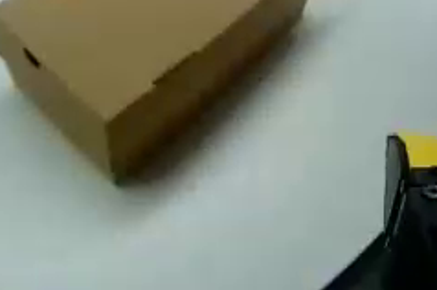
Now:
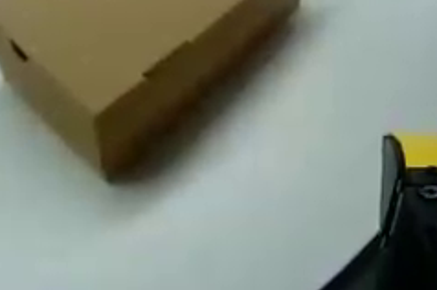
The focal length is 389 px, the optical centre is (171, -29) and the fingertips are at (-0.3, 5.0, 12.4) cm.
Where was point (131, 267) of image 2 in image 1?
[137, 267]
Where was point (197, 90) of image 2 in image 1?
[199, 102]
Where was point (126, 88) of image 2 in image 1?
[137, 96]
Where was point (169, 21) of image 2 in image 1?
[177, 29]
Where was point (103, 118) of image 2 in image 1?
[114, 124]
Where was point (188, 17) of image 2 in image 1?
[195, 26]
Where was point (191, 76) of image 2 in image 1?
[194, 87]
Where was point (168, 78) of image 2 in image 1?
[172, 88]
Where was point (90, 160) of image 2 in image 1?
[100, 164]
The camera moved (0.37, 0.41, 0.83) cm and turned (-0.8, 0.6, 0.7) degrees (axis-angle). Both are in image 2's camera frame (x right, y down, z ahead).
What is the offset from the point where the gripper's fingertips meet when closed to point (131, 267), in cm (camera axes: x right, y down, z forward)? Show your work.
In image 1: (137, 267)
Lens distortion: too large to triangulate
Estimated depth ≈ 19.3 cm
Right of the camera ≈ -2.5 cm
Down from the camera ≈ 18.8 cm
From the fingertips = (right, down, depth) - fingertips = (-2.5, 18.8, 19.3) - (-0.3, 5.0, 12.4) = (-2.2, 13.8, 6.9) cm
Between the fingers? no
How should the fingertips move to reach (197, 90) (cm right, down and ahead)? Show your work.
In image 1: (199, 102)
Lens distortion: small
Corrected for the turn = (199, 102) rotated by (0.8, -0.6, -0.7) degrees = (196, 96)
Shift in y = 96 - 90 = 6 px, too small to triangulate
Estimated depth ≈ 29.9 cm
Right of the camera ≈ 2.1 cm
Down from the camera ≈ 9.6 cm
From the fingertips = (right, down, depth) - fingertips = (2.1, 9.6, 29.9) - (-0.3, 5.0, 12.4) = (2.4, 4.6, 17.5) cm
Between the fingers? no
